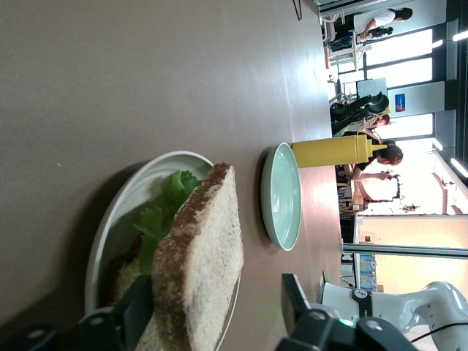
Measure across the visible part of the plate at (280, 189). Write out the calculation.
True size ≈ 19.3 cm
Opposite edges: (278, 146), (283, 249)
Size in the image = √((283 − 278)² + (249 − 146)²) = 103 px
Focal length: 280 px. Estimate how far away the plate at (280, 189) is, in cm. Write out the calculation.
Depth = focal length × true size / size in the image = 280 × 19.3 / 103 = 52.5 cm
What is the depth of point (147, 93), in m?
0.249
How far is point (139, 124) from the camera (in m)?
0.239
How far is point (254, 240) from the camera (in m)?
0.451
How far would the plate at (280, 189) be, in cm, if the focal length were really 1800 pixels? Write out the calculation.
Depth = focal length × true size / size in the image = 1800 × 19.3 / 103 = 337.3 cm
